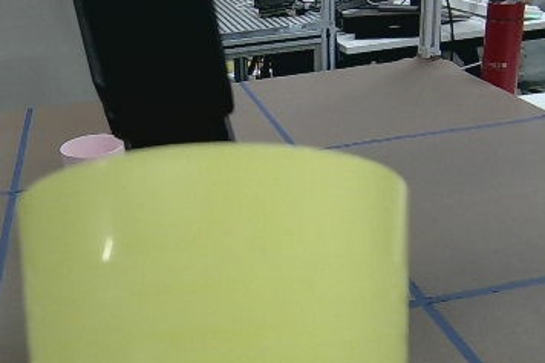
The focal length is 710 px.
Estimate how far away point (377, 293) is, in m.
0.13
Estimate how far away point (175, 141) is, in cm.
21.6
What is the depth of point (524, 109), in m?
1.11
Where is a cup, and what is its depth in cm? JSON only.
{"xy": [215, 287], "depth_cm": 12.0}
